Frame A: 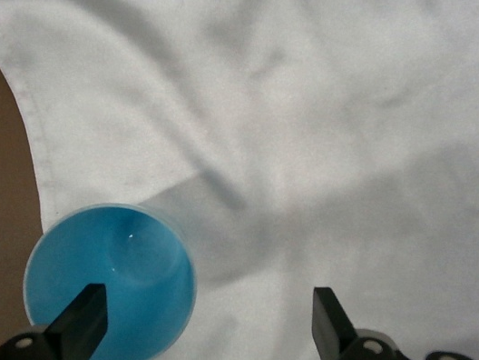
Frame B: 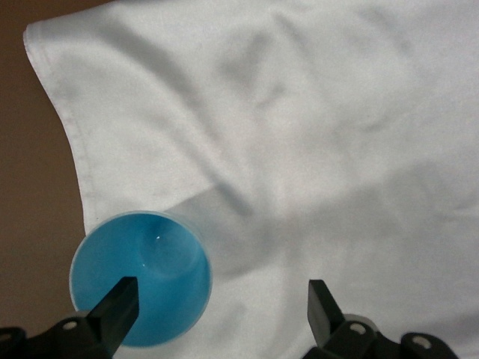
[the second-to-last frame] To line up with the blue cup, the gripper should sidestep left.
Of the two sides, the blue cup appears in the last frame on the left.
